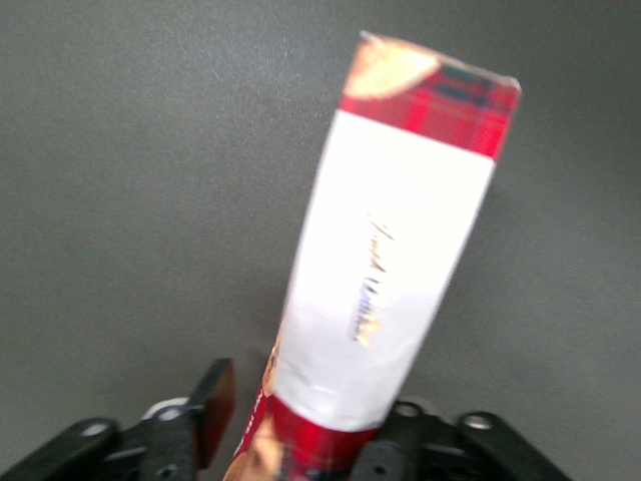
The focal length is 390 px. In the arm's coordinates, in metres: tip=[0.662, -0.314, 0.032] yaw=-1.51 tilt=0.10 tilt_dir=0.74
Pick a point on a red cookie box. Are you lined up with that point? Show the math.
Red cookie box: at (387, 252)
Going straight down, the gripper lands at: (294, 370)
Offset right in the image ≈ 0.033 m
Offset up in the image ≈ 0.057 m
Image right, in the arm's axes = (cos(yaw), sin(yaw)) = (cos(-1.51), sin(-1.51)) = (0.061, -0.998)
Image up, in the arm's axes = (-sin(yaw), cos(yaw)) = (0.998, 0.061)
Move = offset right × image right + offset up × image up = 0.033 × (0.061, -0.998) + 0.057 × (0.998, 0.061) = (0.059, -0.029) m
New position = tip + move = (0.662, -0.314) + (0.059, -0.029) = (0.721, -0.343) m
Length of the move = √(0.059² + (-0.029)²) = 0.066 m
Lined up (within 0.02 m)? 0.066 ≥ 0.02, so no
